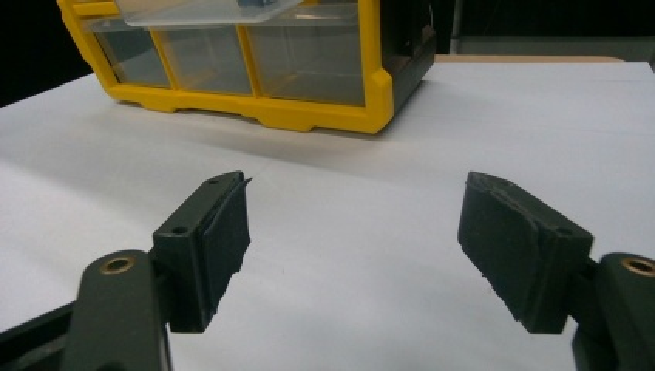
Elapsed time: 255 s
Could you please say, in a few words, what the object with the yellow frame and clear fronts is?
A storage drawer organizer
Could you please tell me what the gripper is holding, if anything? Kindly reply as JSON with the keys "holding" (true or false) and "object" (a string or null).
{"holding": false, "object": null}
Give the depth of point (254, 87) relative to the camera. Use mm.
317 mm
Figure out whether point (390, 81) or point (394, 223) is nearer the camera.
point (394, 223)
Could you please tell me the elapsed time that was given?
255 s
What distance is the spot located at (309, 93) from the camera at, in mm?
295 mm
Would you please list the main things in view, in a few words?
Gripper fingers, yellow-framed drawer organizer, white tabletop
